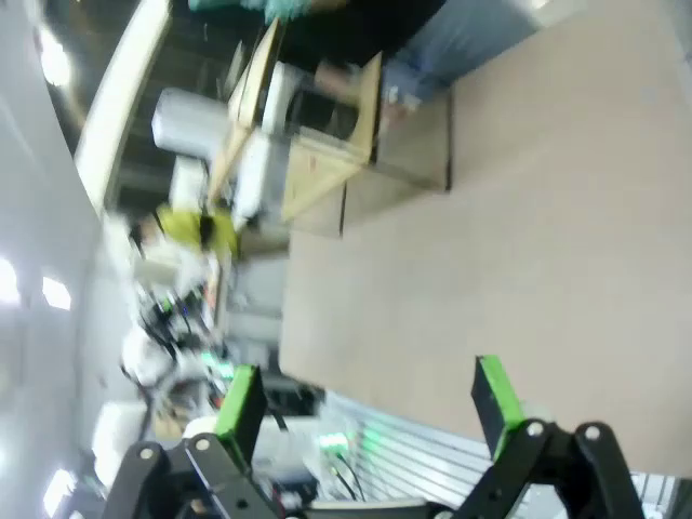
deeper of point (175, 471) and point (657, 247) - Point (657, 247)
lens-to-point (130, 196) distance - 515.1 cm
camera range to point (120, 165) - 492.4 cm
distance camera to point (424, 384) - 60.3 cm
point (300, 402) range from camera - 252.1 cm
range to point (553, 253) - 43.0 cm
